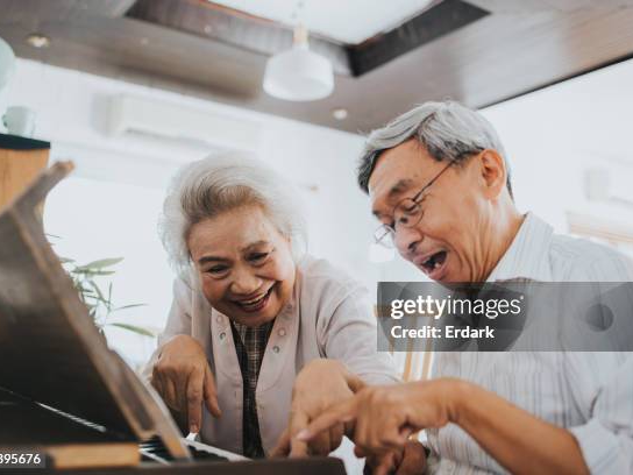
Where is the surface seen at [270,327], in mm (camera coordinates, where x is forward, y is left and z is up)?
(1479, 111, -218)

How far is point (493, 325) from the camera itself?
1.04m

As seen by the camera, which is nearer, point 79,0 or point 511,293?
point 511,293

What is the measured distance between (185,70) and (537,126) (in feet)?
9.27

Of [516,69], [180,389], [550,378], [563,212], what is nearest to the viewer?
[550,378]

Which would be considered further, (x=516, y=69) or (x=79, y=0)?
(x=516, y=69)

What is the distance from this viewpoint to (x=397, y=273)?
5.69 metres

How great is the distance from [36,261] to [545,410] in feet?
2.38

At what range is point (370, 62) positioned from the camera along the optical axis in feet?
14.1

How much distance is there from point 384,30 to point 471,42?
65cm

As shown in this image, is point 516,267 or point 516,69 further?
point 516,69

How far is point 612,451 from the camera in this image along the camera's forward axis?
0.74 meters

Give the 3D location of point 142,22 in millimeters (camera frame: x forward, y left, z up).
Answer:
(3723, 1058, 1306)

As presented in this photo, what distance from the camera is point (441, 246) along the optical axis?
110cm

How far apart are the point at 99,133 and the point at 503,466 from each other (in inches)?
177

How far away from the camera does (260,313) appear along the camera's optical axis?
1.38 m

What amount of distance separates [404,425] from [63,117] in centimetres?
438

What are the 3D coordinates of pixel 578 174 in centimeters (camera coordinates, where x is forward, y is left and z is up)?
(543, -232, 56)

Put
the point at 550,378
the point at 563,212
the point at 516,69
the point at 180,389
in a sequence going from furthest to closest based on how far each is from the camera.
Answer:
1. the point at 563,212
2. the point at 516,69
3. the point at 180,389
4. the point at 550,378

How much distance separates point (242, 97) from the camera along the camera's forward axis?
494 cm

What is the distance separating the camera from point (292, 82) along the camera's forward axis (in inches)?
129

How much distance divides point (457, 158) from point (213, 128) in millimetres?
4084

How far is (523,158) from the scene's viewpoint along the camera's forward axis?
16.6ft
